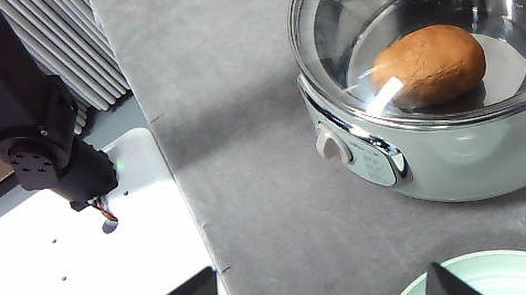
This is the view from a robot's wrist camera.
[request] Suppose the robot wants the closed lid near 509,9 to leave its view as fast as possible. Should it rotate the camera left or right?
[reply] left
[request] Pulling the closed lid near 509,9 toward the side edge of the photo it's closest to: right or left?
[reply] right
